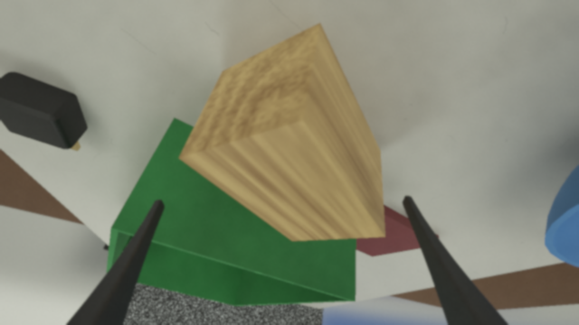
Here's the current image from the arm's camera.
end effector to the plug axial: 5.7cm.
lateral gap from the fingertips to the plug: 13.5cm left.
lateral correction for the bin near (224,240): Left.
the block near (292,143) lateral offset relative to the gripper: 0.3cm right.
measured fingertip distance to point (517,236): 22.8cm.
